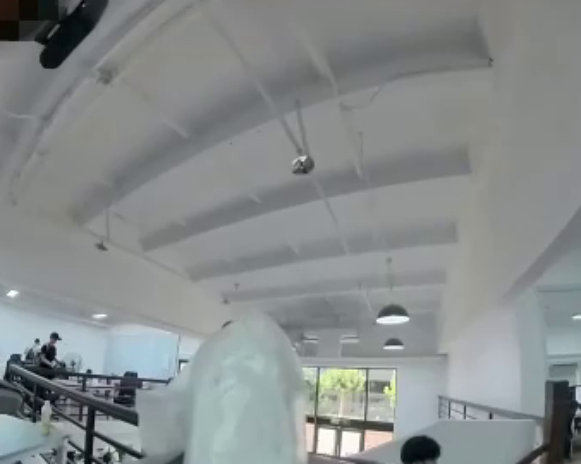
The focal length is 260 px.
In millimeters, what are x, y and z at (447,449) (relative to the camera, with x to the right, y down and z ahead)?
(1206, 1392, 1312)

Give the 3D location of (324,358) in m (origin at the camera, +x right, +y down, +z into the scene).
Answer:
(0.967, 3.201, 6.236)

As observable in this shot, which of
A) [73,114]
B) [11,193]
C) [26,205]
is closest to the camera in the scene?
[73,114]

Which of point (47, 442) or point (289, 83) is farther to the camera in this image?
point (289, 83)

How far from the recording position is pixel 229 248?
494.6cm

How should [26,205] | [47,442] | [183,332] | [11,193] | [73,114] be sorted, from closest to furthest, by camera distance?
[47,442]
[73,114]
[11,193]
[26,205]
[183,332]

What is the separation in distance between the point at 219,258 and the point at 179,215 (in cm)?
154.2

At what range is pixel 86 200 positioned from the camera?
3230mm

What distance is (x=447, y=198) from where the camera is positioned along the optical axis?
3573 mm

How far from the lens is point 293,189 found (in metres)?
3.691

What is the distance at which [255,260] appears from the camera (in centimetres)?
515.2

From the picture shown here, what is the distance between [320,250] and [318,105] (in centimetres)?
284.6

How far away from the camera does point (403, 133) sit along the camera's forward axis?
9.253 ft

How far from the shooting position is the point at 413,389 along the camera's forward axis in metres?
5.431

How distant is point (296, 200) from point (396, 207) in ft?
4.713

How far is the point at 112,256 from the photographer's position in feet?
13.461

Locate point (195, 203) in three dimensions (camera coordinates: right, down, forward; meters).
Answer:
(-1.392, -0.468, 3.806)

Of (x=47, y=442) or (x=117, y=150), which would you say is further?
(x=117, y=150)

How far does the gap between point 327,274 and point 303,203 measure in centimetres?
234.3

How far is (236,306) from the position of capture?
21.344 ft

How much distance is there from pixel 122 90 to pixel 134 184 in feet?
4.007

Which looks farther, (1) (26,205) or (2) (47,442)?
(1) (26,205)

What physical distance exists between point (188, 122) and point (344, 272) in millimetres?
4046
